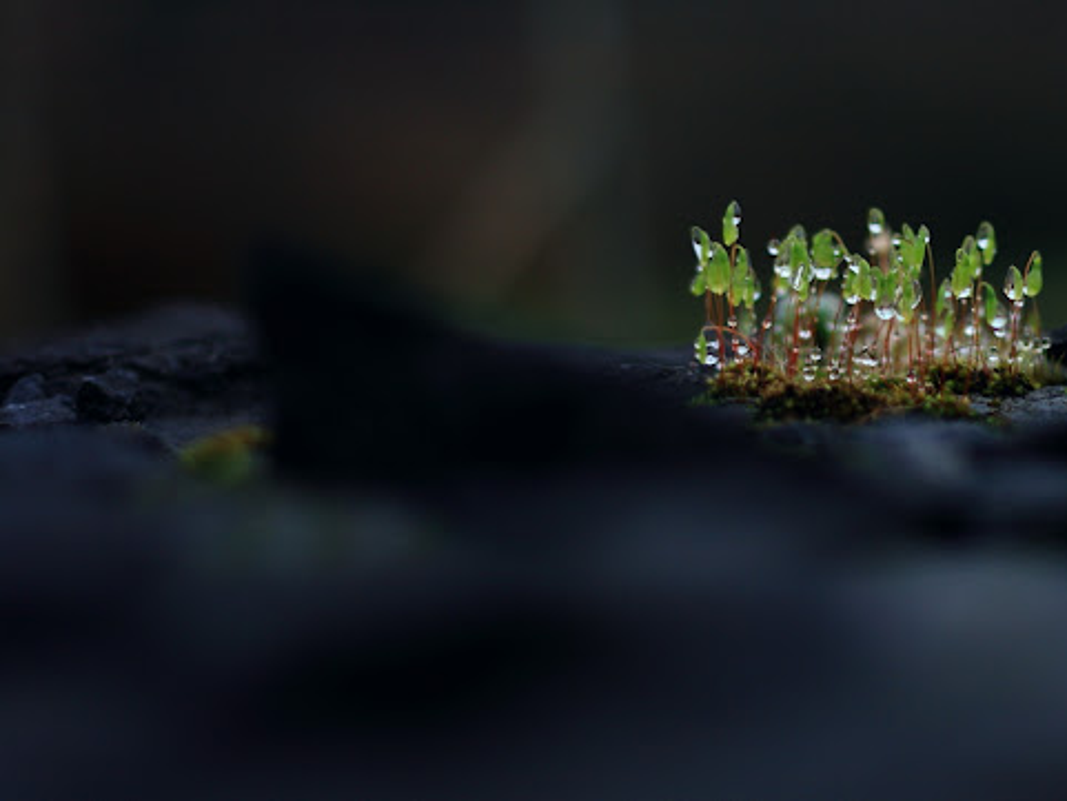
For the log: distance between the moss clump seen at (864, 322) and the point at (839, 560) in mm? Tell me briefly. Looks like 46 mm.
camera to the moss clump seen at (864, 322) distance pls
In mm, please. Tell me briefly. The depth is 105 mm.
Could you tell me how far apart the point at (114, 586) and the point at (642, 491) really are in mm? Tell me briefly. Best guess: 21 mm.
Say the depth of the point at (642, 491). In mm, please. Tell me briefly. The depth is 64 mm.
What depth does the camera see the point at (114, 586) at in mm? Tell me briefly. It's about 60 mm away.
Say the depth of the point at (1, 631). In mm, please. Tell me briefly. It's 61 mm away.
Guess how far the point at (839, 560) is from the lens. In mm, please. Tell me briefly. Its depth is about 61 mm.
